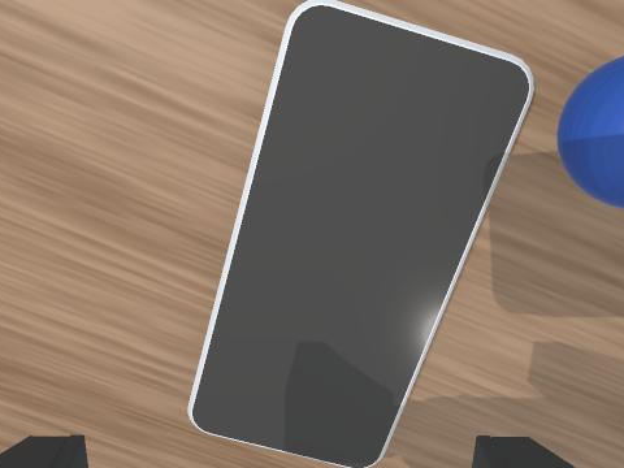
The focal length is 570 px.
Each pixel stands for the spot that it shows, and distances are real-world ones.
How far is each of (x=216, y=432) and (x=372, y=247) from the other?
9.1cm

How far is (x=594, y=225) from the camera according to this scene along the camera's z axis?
7.51 inches

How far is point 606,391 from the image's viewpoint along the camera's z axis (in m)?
0.213

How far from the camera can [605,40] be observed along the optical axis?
0.171 meters

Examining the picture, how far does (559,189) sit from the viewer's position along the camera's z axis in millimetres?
186

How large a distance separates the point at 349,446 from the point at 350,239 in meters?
0.082

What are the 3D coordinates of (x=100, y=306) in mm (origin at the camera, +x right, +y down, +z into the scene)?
(-75, 26, 202)

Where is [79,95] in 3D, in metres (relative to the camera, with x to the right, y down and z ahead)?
(-0.072, -0.043, 0.177)

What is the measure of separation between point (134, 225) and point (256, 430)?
0.285ft

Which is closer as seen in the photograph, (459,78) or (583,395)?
(459,78)

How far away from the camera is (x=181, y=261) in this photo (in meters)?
0.196

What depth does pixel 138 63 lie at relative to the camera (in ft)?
0.569

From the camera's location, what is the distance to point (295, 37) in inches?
6.42

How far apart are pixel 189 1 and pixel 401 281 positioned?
10.8cm

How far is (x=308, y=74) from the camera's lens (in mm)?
167

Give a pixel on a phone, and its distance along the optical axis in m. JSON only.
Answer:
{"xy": [352, 229], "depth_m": 0.183}

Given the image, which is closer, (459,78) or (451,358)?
(459,78)
